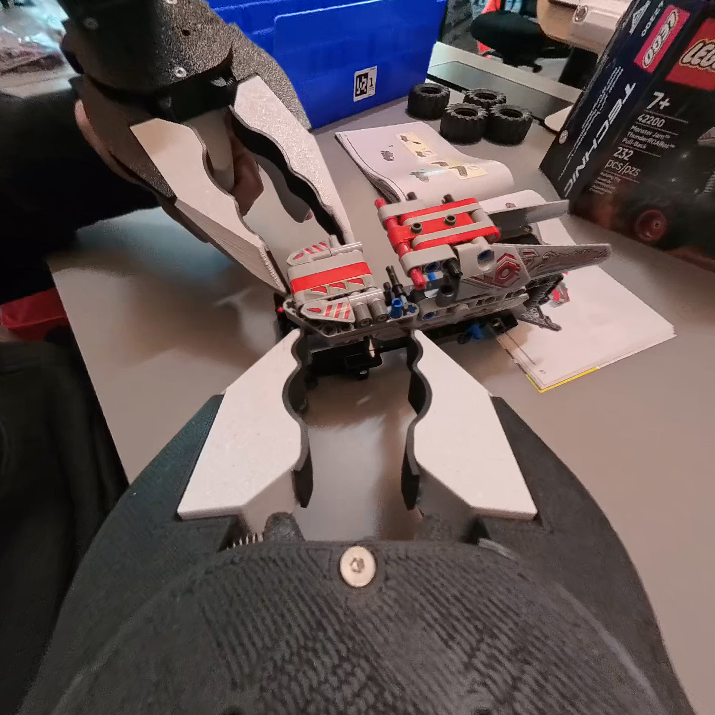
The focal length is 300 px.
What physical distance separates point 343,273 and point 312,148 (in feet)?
0.253

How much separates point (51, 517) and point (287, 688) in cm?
19.5

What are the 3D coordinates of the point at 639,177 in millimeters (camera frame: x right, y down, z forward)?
(237, -151, 252)

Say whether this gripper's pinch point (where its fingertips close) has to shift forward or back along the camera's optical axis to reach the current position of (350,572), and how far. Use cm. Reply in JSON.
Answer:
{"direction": "back", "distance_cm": 10.0}

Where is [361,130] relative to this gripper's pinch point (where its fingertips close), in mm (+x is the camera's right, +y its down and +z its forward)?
(5, -274, 229)

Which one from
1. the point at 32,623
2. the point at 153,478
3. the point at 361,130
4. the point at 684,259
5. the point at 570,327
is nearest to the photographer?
the point at 153,478

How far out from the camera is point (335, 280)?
0.460 feet

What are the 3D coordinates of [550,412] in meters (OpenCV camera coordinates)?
(0.120, 0.034, 0.186)

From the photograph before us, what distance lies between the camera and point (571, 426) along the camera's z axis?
0.595 feet

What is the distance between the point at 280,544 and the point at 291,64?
437mm

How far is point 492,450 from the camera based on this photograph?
74 millimetres

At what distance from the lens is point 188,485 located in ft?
0.217

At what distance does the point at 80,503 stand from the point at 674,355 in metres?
0.390

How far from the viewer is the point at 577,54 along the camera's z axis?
0.631 meters

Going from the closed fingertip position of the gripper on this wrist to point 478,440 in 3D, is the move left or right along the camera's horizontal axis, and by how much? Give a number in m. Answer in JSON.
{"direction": "right", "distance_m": 0.031}

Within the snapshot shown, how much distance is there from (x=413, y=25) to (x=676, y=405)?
1.675ft

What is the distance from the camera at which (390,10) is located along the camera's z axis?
1.148 feet

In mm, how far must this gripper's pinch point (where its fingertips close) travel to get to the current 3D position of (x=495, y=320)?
93

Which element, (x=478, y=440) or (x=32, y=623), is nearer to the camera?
(x=478, y=440)

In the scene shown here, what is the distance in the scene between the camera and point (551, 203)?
164 mm

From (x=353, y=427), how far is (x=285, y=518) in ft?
0.392

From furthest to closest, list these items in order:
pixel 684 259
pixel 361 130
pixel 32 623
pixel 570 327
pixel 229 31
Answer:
pixel 361 130
pixel 684 259
pixel 570 327
pixel 229 31
pixel 32 623

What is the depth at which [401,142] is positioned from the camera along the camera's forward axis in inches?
14.54

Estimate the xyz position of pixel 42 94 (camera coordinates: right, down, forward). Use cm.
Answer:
(-20.4, -17.0, 19.4)

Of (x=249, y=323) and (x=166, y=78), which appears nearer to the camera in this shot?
(x=166, y=78)

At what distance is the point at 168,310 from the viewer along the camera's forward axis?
0.726 feet

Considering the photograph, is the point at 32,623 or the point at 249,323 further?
the point at 249,323
